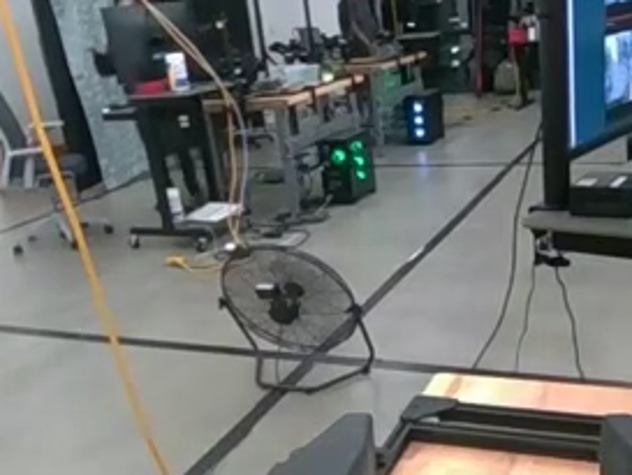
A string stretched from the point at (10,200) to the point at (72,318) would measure two hundred seventy-eight centimetres.
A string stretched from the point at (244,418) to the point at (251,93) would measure three hundred centimetres.
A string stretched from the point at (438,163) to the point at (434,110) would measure fifty-one centimetres.
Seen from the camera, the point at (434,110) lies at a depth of six hundred forty-two centimetres.
